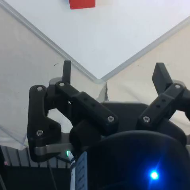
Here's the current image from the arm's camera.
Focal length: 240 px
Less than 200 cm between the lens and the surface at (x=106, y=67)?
Yes.

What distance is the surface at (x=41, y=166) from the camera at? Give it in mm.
1048

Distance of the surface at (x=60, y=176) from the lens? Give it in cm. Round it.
105

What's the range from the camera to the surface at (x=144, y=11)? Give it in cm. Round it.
55

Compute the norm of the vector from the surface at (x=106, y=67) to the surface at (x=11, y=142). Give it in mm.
498

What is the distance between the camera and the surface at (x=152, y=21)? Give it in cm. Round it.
56

